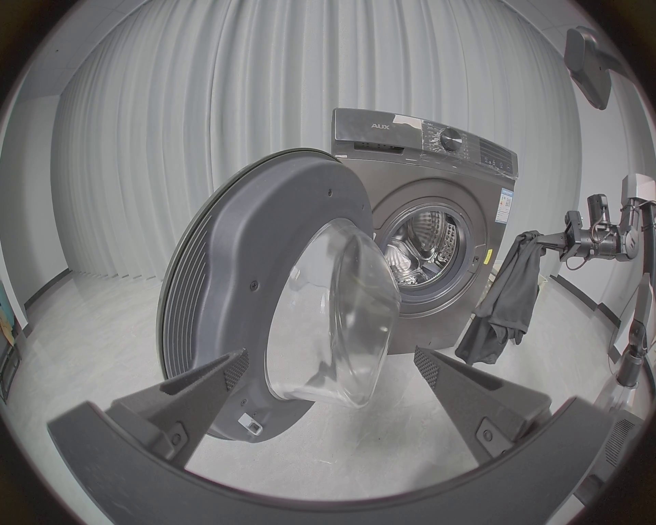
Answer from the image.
Q: Order point (277, 106) and point (190, 192) by distance to the camera: which is closest?
A: point (277, 106)
Q: Could you estimate how much farther point (217, 170) is from the camera than point (409, 414) (cm)?
A: 32.7 centimeters
Q: Relative to the camera, is point (366, 134) nearer than point (305, 117)? Write 1 for yes and 0 for no.
A: 1
Q: How far does the camera sit from point (298, 129) (cm)?
A: 75.4 centimeters
Q: what is distance between point (305, 117) and point (366, 134)
I need it in cm.
A: 60.9 centimeters
Q: Estimate the true distance between point (190, 192) and point (298, 129). I need it in cm.
A: 70.6 centimeters
